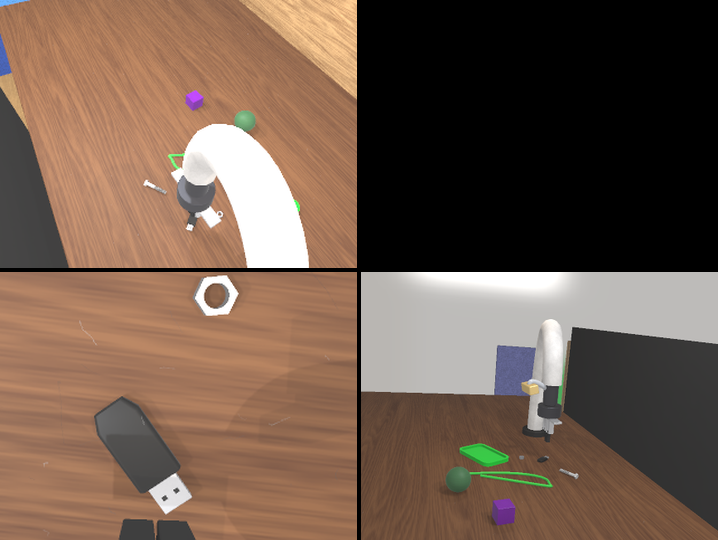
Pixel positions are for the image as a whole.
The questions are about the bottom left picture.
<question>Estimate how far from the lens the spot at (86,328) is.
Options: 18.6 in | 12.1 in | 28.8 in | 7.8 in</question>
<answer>7.8 in</answer>
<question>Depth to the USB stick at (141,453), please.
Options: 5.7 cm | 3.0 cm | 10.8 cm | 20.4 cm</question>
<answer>20.4 cm</answer>
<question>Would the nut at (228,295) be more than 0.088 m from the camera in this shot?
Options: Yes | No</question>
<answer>Yes</answer>
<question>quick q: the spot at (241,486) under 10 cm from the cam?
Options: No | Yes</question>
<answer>No</answer>
